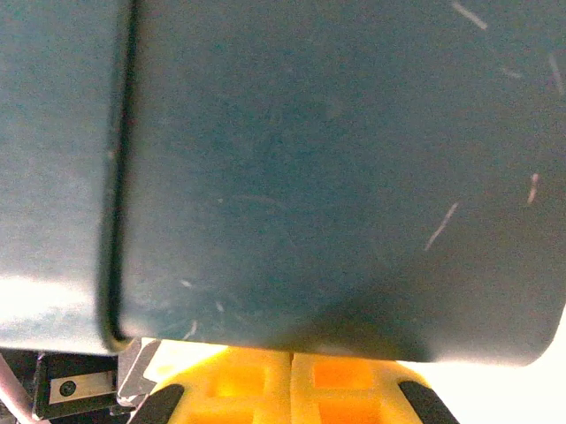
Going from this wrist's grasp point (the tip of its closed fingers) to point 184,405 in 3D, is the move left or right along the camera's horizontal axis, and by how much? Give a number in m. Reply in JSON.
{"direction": "left", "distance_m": 0.018}

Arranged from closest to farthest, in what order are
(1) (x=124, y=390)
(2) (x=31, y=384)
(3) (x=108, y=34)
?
(3) (x=108, y=34) < (1) (x=124, y=390) < (2) (x=31, y=384)

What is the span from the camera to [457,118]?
55 mm

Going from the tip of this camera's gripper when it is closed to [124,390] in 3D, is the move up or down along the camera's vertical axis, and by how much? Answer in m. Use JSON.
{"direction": "down", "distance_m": 0.030}

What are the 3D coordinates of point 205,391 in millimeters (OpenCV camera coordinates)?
(-14, 32, 61)

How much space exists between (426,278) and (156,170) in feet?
0.164

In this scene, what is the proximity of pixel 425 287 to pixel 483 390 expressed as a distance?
0.095 metres

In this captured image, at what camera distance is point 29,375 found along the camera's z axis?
0.183 m

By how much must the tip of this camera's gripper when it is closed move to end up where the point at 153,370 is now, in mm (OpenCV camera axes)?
(-48, 21, 29)

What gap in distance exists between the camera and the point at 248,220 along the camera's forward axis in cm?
5.9

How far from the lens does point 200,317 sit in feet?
0.209

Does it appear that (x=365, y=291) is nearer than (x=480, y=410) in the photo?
Yes

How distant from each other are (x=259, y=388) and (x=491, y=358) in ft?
0.147

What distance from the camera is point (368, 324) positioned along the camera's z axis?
6.3 centimetres

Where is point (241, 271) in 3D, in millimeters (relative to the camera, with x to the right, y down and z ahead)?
(-8, 11, 61)

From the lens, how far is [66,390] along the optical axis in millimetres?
142

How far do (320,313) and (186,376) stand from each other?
0.095 feet

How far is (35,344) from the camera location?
6.6 cm

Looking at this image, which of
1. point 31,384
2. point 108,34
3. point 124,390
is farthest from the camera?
point 31,384

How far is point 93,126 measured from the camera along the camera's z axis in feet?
0.183

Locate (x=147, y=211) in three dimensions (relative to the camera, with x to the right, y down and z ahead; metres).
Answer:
(-0.024, 0.000, 0.059)

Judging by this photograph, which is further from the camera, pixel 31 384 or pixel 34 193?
pixel 31 384

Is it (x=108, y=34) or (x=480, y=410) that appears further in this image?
(x=480, y=410)

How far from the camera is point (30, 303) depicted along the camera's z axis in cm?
6.3

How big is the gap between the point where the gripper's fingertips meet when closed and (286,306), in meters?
0.036

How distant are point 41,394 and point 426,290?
0.514 feet

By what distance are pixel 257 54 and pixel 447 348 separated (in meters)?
0.062
